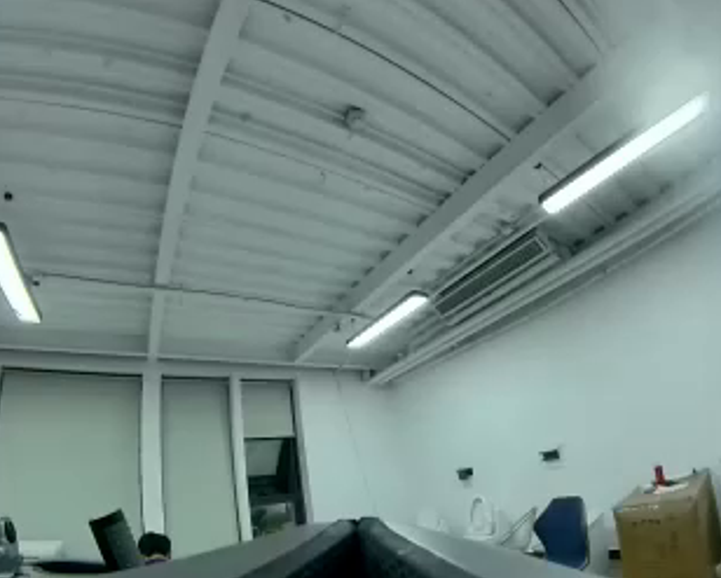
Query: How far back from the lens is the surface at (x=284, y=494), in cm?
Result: It's 360 centimetres away.
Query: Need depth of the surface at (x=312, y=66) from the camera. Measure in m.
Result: Around 1.54 metres.
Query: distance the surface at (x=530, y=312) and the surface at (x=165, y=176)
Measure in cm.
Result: Looks like 330 centimetres.
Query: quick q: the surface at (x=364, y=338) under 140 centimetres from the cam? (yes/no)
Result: No.
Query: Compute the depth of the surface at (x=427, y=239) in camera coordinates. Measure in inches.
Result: The surface at (x=427, y=239) sits about 99 inches away.
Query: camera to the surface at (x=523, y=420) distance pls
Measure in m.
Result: Approximately 3.22 metres.
